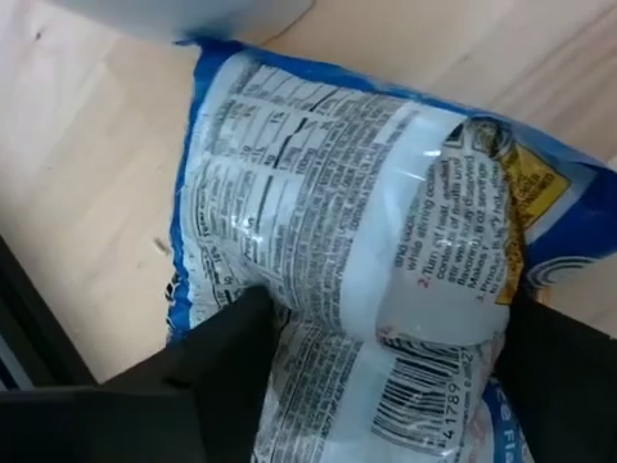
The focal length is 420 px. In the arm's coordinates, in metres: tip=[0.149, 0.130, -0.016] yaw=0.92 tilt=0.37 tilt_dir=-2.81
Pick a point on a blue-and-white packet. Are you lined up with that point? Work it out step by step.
Blue-and-white packet: at (366, 269)
Going straight down, the gripper lands at: (383, 307)
Error right in the picture ≈ 0.004 m
Error up in the picture ≈ 0.018 m
Picture right, in the arm's axes = (cos(yaw), sin(yaw)) = (cos(0.92), sin(0.92)) = (0.606, 0.796)
Picture up, in the arm's axes = (-sin(yaw), cos(yaw)) = (-0.796, 0.606)
Move = error right × picture right + error up × picture up = 0.004 × (0.606, 0.796) + 0.018 × (-0.796, 0.606) = (-0.012, 0.014) m
Target = tip + move = (0.149, 0.130) + (-0.012, 0.014) = (0.137, 0.144) m
Length of the move = √((-0.012)² + 0.014²) = 0.018 m
Lined up (within 0.02 m)? 0.018 < 0.02, so yes
